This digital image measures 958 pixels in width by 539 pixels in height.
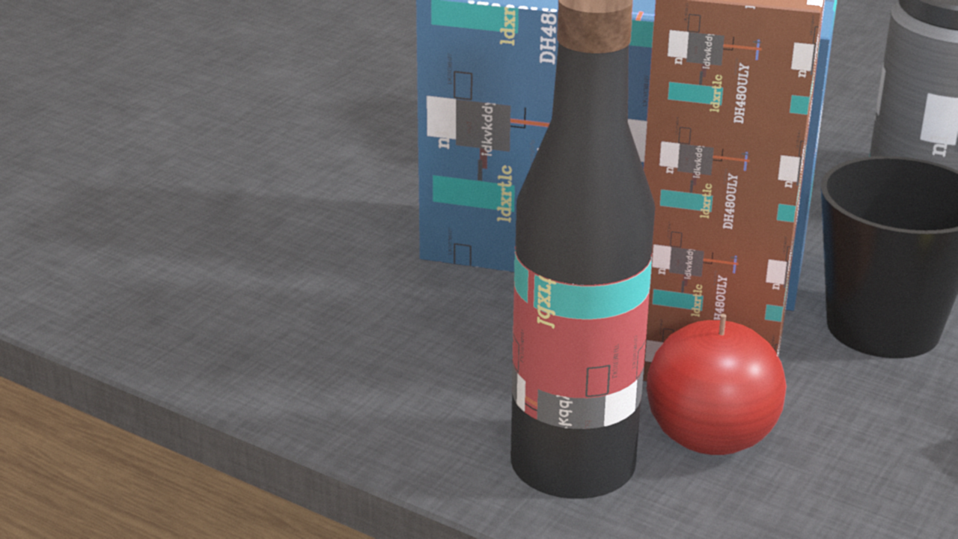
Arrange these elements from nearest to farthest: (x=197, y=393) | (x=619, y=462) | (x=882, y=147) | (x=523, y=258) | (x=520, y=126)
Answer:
(x=523, y=258)
(x=619, y=462)
(x=197, y=393)
(x=520, y=126)
(x=882, y=147)

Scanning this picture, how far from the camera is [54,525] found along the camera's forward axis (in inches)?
70.79

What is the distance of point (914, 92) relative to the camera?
92.0cm

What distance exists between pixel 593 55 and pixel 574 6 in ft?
0.069

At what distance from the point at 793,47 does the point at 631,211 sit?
113 mm

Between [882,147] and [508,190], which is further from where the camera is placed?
[882,147]

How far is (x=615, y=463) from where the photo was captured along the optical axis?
0.710 meters

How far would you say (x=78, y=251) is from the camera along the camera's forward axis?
35.72 inches

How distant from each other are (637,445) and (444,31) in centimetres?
24.9

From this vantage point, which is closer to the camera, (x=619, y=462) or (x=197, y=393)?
(x=619, y=462)

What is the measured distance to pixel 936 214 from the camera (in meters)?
0.834

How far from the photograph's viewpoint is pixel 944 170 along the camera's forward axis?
826 millimetres

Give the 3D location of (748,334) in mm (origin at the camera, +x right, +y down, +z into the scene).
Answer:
(127, 30, 727)

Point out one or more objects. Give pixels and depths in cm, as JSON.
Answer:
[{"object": "bottle", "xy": [582, 270], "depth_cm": 65.2}]

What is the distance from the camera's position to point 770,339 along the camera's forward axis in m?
0.765

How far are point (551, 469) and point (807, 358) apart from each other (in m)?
0.181

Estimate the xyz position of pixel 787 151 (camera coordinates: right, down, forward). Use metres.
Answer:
(0.142, -0.054, 0.713)

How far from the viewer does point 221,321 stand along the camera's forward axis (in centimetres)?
84.2
